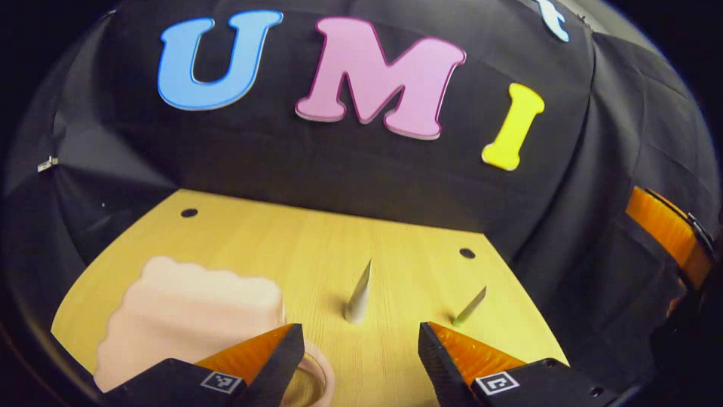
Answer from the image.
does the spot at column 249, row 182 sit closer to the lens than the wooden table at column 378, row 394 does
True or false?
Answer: false
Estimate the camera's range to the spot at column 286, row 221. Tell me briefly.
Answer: Maybe 65.5 centimeters.
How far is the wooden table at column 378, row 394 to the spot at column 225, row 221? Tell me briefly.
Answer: About 58.7 centimeters, straight-line.
